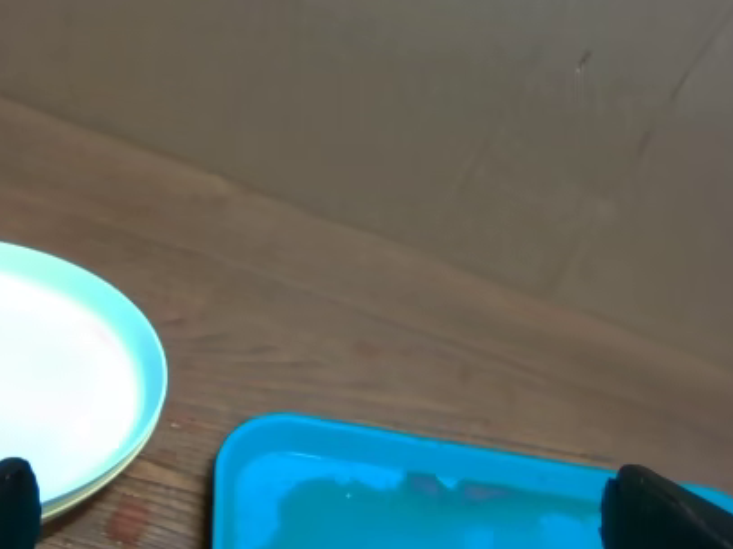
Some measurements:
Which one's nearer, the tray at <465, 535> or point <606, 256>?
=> tray at <465, 535>
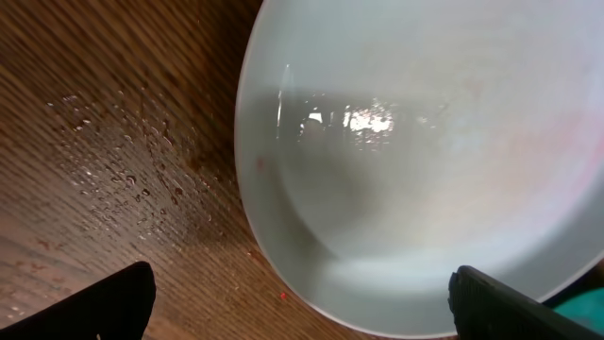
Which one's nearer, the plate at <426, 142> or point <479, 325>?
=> point <479, 325>
